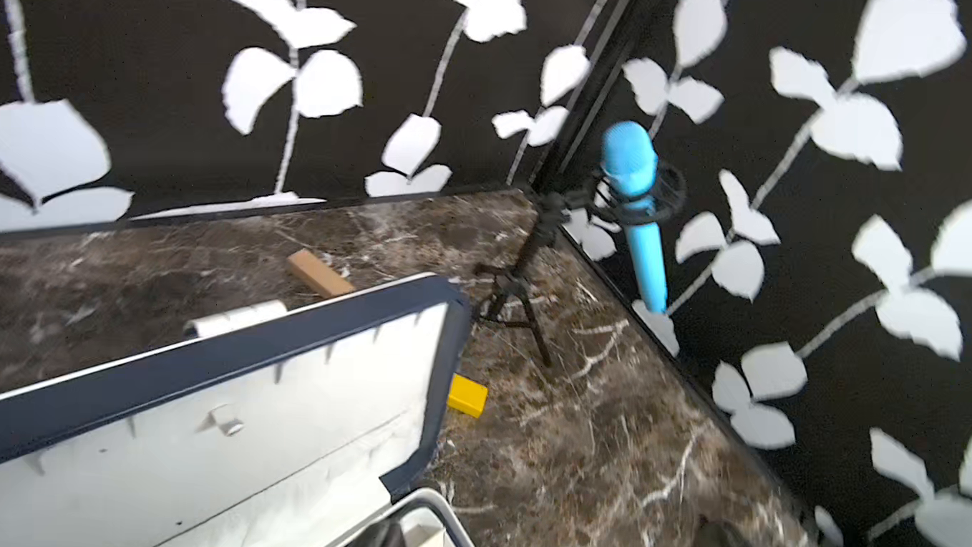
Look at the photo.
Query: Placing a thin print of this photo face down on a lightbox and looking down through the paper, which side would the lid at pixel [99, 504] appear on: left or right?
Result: right
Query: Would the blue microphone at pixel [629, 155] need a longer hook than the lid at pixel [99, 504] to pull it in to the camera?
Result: yes
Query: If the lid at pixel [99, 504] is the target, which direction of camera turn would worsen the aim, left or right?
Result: right
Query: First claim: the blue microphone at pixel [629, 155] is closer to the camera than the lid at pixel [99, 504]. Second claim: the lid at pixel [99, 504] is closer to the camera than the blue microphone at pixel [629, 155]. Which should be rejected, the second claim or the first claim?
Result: the first claim
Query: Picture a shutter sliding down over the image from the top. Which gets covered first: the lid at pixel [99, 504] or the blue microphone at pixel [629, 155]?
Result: the blue microphone
